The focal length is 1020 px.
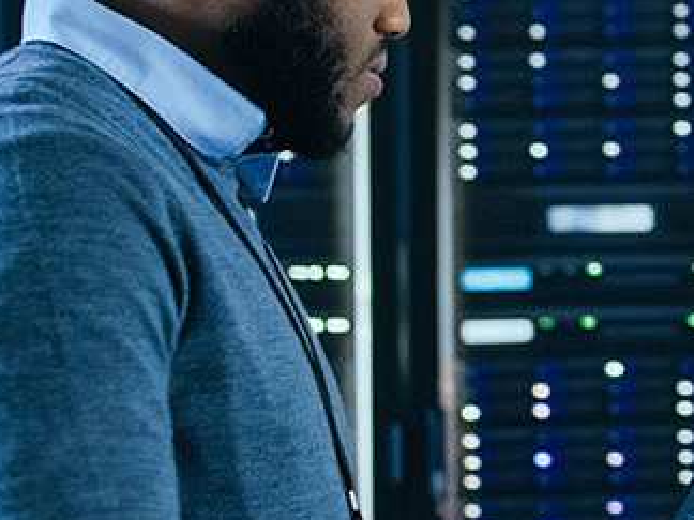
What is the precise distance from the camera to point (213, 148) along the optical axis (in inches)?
31.4

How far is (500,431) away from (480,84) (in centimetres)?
64

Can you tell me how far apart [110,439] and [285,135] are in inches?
15.5

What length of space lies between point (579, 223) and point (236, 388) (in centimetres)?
133

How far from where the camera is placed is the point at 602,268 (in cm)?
187

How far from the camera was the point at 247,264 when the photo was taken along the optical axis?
0.70 meters

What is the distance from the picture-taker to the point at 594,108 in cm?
188

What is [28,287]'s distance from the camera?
521mm

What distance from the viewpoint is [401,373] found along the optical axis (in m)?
1.81

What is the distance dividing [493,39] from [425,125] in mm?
233

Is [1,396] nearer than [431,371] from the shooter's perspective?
Yes

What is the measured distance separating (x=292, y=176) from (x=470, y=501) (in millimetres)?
688

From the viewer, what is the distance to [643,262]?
186cm

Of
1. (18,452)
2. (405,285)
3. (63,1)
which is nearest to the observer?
(18,452)

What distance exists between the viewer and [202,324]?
63 cm

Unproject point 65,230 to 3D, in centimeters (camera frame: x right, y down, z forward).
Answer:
(-15, -2, 54)

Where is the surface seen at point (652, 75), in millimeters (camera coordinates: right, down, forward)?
(569, -343, 1874)

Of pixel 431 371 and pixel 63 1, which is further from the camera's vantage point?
pixel 431 371

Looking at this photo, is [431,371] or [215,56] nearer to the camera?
[215,56]

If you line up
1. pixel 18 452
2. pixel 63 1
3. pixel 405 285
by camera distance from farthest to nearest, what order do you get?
pixel 405 285 → pixel 63 1 → pixel 18 452

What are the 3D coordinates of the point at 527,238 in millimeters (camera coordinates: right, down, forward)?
(336, -40, 1875)

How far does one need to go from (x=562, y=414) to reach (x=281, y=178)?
68 cm

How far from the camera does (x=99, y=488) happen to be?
1.65 feet
